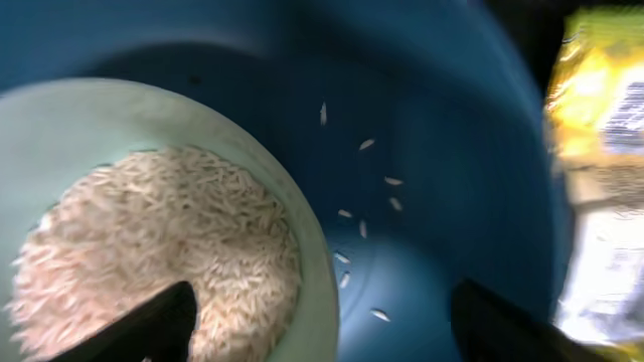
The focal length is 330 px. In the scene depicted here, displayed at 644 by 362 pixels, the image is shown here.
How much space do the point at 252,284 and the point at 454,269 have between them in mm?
74

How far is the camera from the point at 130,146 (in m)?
0.11

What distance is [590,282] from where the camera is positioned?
0.336ft

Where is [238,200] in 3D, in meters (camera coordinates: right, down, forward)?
(-0.030, 0.007, 0.113)

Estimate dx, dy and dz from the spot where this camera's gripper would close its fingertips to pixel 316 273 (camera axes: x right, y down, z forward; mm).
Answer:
(-2, -2, 19)

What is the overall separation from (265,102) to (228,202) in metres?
0.04

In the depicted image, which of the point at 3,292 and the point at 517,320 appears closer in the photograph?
the point at 517,320

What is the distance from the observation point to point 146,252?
4.45 inches

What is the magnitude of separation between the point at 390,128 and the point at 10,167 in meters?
0.12

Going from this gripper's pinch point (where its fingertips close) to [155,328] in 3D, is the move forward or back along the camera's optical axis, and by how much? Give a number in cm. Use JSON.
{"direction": "back", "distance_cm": 2.3}

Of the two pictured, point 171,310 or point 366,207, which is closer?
point 171,310

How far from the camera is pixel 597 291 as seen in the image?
102 millimetres

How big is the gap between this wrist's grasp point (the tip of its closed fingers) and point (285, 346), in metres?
0.04

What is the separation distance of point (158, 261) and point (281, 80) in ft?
0.26

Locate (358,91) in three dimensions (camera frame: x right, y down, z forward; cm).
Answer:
(1.2, -3.3, 11.8)

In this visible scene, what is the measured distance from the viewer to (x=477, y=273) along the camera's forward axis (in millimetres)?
119

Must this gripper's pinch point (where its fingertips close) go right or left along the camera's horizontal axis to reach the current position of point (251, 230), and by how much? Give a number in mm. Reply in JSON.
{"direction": "left", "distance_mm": 25}

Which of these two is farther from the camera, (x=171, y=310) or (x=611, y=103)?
(x=611, y=103)

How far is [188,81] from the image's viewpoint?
12.2 cm

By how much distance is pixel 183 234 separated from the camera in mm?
113

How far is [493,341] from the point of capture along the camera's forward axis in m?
0.07

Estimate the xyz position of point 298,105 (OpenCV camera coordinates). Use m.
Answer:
(-0.010, -0.029, 0.124)

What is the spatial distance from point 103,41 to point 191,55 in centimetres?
2.8

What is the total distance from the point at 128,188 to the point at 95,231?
0.02 meters

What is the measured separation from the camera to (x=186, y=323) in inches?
3.50
